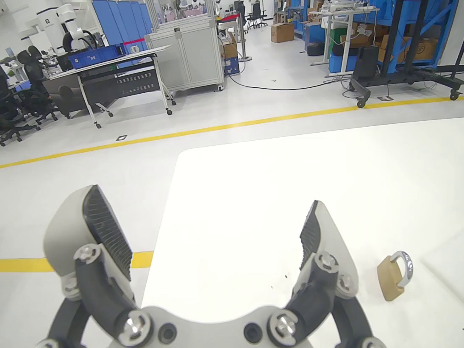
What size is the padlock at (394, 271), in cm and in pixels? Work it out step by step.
Physical size ≈ 4.3 cm
Endpoints: (389, 255), (402, 293)
Apparent size = √((402 - 389)² + (293 - 255)²) = 40 px
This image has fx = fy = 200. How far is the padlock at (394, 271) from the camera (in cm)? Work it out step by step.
Distance = focal length × physical size / apparent size = 200 × 4.3 / 40 = 21.5 cm
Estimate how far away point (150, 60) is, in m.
2.644
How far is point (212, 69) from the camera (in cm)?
288.9
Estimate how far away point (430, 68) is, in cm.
213.9
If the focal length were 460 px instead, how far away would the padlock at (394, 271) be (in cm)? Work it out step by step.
Distance = focal length × physical size / apparent size = 460 × 4.3 / 40 = 49.5 cm
